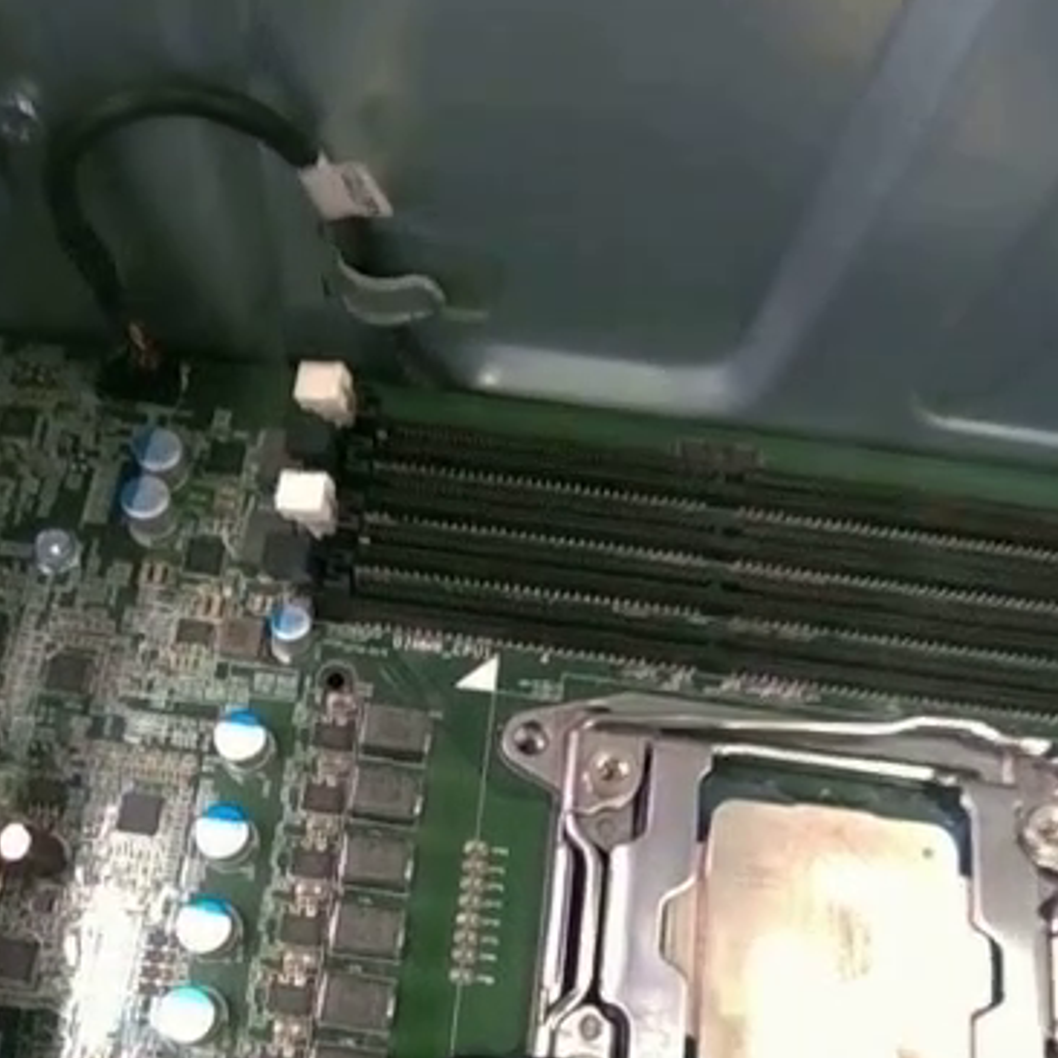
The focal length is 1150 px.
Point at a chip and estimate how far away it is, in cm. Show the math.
Location: (354, 1001)
Edge pixels: (318, 997), (390, 1006)
Span in pixels = √((390 - 318)² + (1006 - 997)²) = 73 px
Actual span ≈ 1.0 cm
Distance = focal length · actual span / span in pixels = 1150 · 1.0 / 73 = 15.8 cm
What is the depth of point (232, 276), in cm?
18.4
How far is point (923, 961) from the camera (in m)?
0.17
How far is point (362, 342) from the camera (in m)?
0.20
